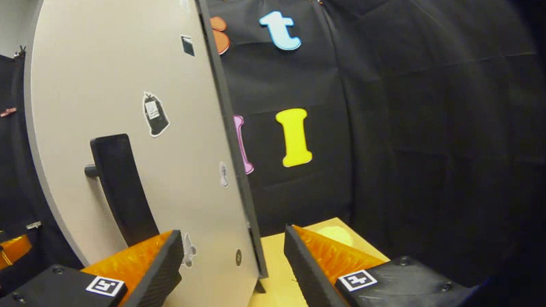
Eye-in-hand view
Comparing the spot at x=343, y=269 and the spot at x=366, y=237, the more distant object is the spot at x=366, y=237.
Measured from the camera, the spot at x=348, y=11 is 74.2 cm away.
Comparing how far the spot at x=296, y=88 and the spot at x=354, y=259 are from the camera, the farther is the spot at x=296, y=88.
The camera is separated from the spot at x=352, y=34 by 79.8 cm.
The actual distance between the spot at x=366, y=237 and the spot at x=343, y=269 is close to 111.4 cm.
